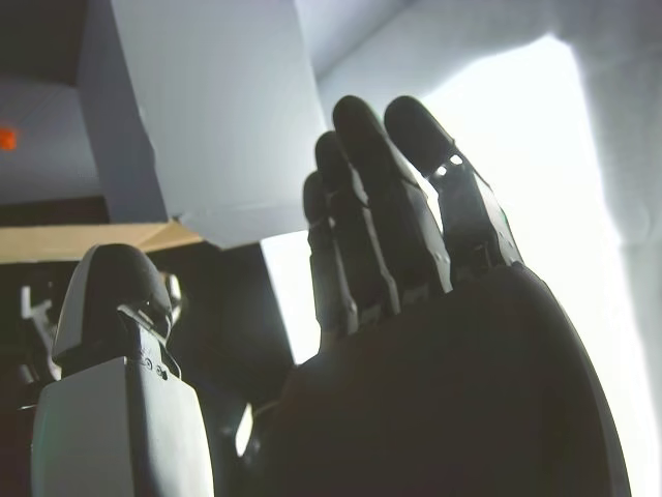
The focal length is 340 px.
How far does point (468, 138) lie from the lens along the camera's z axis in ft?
1.024
